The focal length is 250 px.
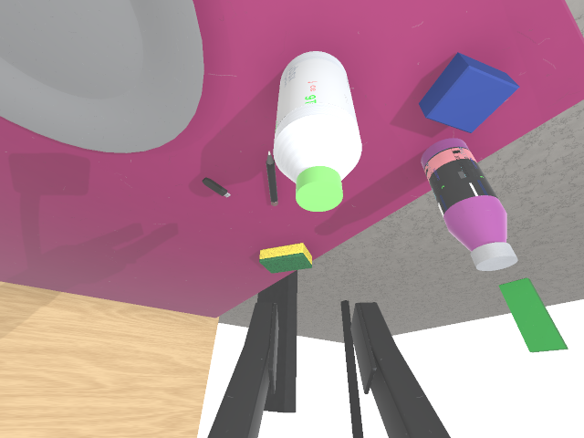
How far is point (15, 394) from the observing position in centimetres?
60.3

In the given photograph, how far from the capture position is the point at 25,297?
2.262 feet

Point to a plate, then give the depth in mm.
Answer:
[101, 70], 226 mm

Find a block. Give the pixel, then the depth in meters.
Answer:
[466,93], 0.213 meters

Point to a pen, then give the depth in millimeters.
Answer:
(272, 180), 326 millimeters

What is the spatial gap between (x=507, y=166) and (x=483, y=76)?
5.142 ft

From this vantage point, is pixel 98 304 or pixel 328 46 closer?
pixel 328 46

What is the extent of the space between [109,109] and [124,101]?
2.0 centimetres

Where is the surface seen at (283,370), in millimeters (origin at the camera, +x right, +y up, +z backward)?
(-62, -1081, -1793)

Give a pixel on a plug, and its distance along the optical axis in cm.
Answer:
[215, 187], 34.6 cm

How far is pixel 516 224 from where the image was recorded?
5.932 feet

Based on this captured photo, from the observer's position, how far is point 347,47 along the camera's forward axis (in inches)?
8.31

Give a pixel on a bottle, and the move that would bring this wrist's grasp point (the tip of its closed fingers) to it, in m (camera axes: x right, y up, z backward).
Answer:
(316, 130), offset (0.004, 0.103, -0.037)

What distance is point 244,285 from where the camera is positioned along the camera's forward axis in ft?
2.17

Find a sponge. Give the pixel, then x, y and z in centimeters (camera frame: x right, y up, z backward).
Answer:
(286, 258), at (-1.1, -7.4, -47.0)

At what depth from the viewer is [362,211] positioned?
15.42 inches

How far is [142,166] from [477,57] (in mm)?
375

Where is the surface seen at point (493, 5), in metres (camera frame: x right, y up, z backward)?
(0.149, 0.158, -0.186)

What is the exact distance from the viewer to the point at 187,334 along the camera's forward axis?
0.86 meters

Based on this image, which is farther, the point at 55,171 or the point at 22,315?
the point at 22,315

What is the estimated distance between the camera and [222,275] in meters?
0.61

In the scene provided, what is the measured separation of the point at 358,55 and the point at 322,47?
0.103 feet

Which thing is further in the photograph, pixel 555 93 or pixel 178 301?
pixel 178 301
